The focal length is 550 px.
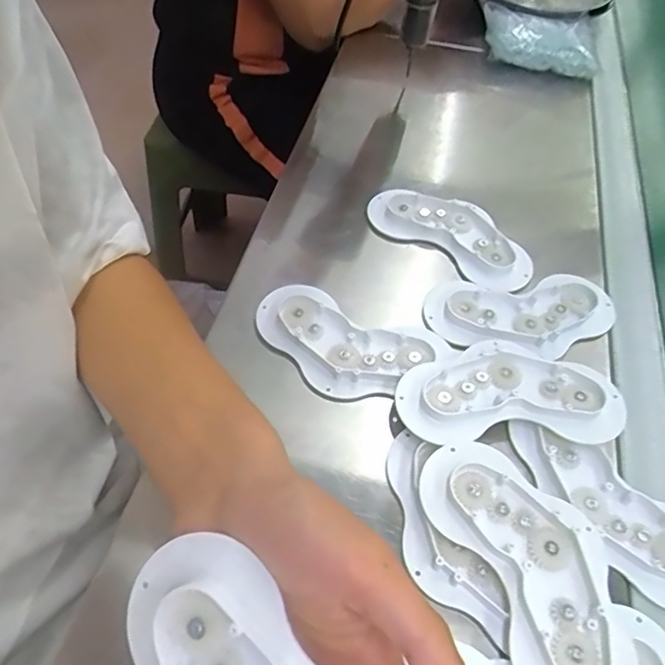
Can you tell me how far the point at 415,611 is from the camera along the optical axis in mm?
187

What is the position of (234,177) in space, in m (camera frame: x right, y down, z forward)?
(-0.158, -0.250, 0.883)

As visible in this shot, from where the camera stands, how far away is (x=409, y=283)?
17.57 inches

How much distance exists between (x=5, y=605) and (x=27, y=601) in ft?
0.044

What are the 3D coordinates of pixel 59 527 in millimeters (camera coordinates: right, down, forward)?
(-177, 127, 355)

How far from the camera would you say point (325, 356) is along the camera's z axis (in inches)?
15.48

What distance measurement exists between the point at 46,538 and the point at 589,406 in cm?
36.3

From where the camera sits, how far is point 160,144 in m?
0.981

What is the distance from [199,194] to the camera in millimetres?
1276

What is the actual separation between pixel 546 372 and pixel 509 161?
468 mm

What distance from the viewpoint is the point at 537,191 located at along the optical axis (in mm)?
763

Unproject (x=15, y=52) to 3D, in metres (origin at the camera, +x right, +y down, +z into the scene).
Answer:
(-0.130, -0.115, 0.225)

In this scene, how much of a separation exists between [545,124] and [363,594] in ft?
1.997

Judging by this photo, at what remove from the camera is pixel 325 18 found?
0.613 m

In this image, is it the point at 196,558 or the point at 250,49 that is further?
the point at 250,49

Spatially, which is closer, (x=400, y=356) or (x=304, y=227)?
(x=400, y=356)

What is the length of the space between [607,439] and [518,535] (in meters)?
0.095

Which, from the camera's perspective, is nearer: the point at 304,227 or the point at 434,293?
the point at 434,293

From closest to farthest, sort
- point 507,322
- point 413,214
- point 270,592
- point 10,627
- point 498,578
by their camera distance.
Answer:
point 270,592 < point 498,578 < point 10,627 < point 507,322 < point 413,214

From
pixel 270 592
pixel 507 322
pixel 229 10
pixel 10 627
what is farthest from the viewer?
pixel 229 10

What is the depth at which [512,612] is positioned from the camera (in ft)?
0.961

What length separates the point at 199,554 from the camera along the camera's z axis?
0.213 meters

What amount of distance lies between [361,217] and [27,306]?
0.291 m
